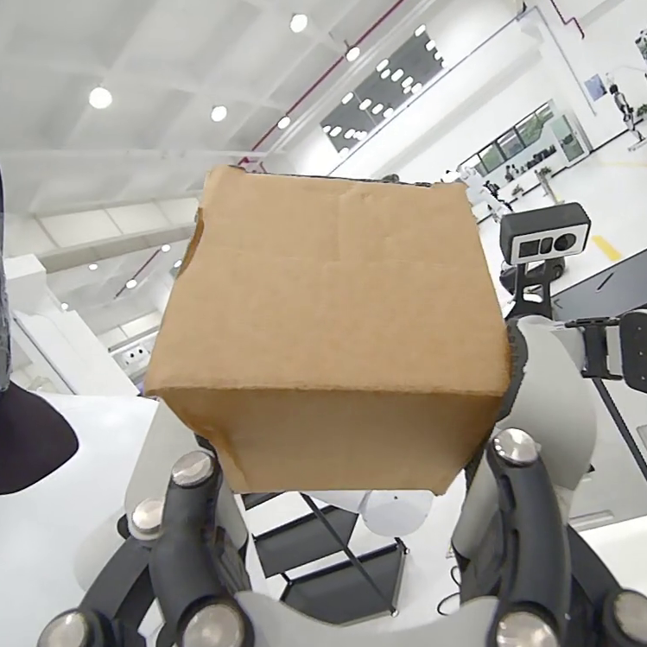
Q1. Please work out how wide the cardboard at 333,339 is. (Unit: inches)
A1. about 3.1 inches

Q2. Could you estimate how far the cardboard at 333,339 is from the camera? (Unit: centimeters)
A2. about 9.5 centimeters

